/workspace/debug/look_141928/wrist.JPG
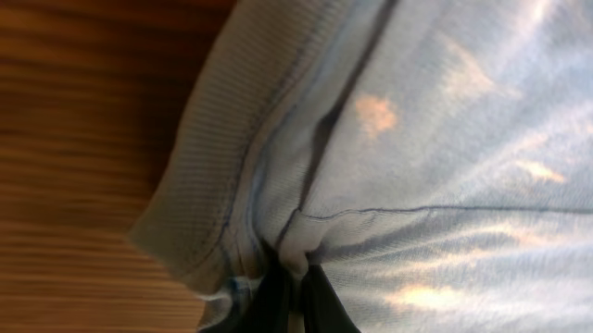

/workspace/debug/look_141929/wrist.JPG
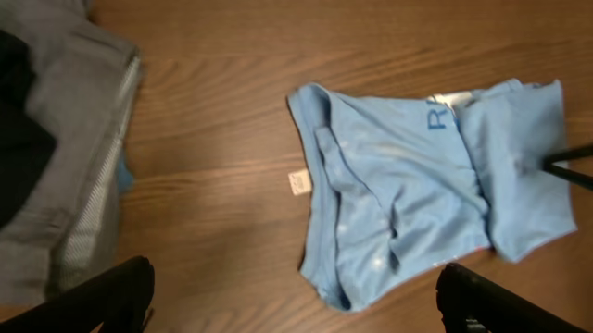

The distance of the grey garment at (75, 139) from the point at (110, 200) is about 6 centimeters.
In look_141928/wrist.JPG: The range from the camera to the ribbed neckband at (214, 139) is 8 centimeters.
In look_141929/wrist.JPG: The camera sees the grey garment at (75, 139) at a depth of 24 centimeters.
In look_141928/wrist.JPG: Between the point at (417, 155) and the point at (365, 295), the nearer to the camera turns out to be the point at (417, 155).
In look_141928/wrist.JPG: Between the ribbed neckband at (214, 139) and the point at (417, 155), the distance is 6 centimeters.
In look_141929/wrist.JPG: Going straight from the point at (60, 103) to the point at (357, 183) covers 30 centimeters.
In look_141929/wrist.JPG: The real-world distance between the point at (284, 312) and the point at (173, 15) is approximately 36 centimeters.
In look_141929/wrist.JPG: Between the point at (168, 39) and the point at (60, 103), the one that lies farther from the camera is the point at (168, 39).
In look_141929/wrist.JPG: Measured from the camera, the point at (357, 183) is 37 centimeters away.
